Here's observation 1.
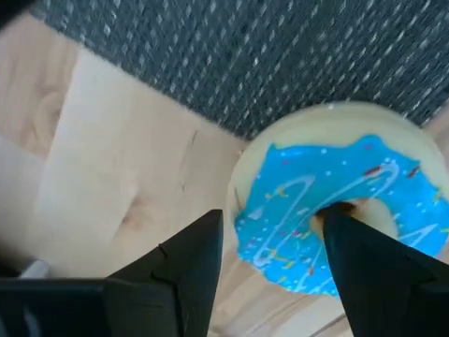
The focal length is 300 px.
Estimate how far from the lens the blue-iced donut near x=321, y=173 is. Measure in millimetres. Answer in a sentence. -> Measured from the camera, the blue-iced donut near x=321, y=173 is 95 millimetres away.
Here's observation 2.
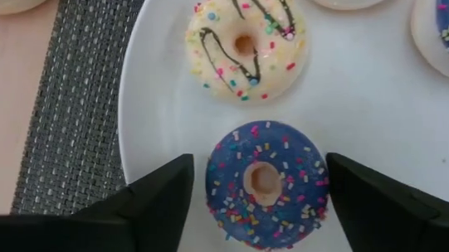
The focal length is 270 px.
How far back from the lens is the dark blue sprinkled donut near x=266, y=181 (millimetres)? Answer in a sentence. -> The dark blue sprinkled donut near x=266, y=181 lies at roughly 92 millimetres from the camera.
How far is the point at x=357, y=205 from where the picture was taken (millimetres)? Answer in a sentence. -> The camera sees the point at x=357, y=205 at a depth of 81 millimetres.
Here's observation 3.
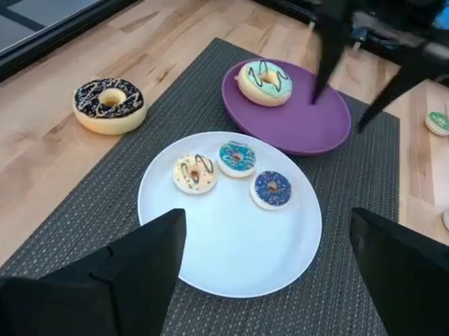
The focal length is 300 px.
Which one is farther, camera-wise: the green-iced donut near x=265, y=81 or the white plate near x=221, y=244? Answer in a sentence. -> Of the green-iced donut near x=265, y=81 and the white plate near x=221, y=244, the one farther from the camera is the green-iced donut.
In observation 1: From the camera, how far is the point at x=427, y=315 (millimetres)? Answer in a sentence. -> Seen from the camera, the point at x=427, y=315 lies at a depth of 49 millimetres.
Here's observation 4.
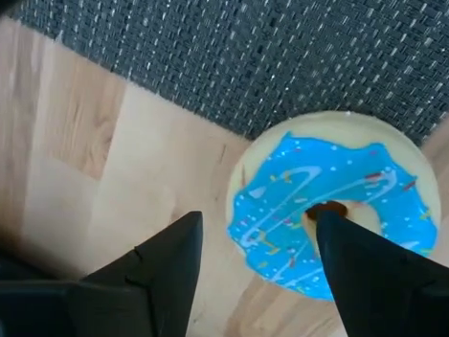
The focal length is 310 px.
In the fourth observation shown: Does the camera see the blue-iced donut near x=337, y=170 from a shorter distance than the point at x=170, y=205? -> Yes.
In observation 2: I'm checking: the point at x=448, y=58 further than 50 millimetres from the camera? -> Yes.
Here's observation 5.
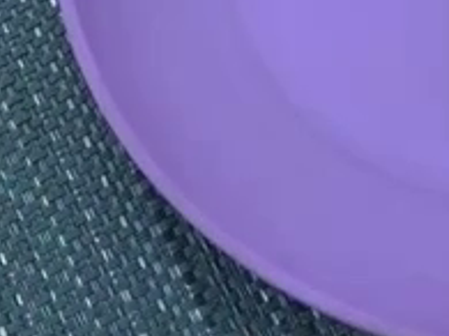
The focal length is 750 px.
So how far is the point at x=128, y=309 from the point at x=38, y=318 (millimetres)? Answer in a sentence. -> Measured point to point, the point at x=128, y=309 and the point at x=38, y=318 are 21 millimetres apart.
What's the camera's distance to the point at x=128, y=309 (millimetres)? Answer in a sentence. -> In this image, the depth of the point at x=128, y=309 is roughly 163 millimetres.
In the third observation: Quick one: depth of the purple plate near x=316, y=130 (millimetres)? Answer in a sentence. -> Relative to the camera, the purple plate near x=316, y=130 sits at a depth of 442 millimetres.
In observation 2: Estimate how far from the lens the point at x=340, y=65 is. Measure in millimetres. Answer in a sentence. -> The camera is separated from the point at x=340, y=65 by 110 millimetres.
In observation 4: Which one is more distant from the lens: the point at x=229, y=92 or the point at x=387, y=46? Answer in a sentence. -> Between the point at x=229, y=92 and the point at x=387, y=46, the one lying at greater depth is the point at x=229, y=92.
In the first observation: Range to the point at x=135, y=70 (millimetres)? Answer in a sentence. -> From where the picture was taken, the point at x=135, y=70 is about 122 millimetres away.
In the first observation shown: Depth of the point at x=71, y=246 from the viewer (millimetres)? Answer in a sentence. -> Along the camera's viewing axis, the point at x=71, y=246 is 196 millimetres out.
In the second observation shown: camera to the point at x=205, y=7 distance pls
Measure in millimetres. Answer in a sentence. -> The camera's distance to the point at x=205, y=7 comes out to 106 millimetres.
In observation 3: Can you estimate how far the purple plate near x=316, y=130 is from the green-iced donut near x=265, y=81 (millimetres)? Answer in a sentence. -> The 3D distance between the green-iced donut near x=265, y=81 and the purple plate near x=316, y=130 comes to 105 millimetres.
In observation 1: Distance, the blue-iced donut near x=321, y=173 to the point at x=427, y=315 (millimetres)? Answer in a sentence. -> Measured in 3D, the distance from the blue-iced donut near x=321, y=173 to the point at x=427, y=315 is 52 millimetres.
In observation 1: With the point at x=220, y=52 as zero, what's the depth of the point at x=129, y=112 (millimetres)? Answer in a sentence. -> Depth-wise, the point at x=129, y=112 exceeds the point at x=220, y=52 by 23 millimetres.
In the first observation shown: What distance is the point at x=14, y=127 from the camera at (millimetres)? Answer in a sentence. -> Along the camera's viewing axis, the point at x=14, y=127 is 152 millimetres out.
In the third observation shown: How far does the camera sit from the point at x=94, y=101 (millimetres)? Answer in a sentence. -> The point at x=94, y=101 is at a depth of 358 millimetres.
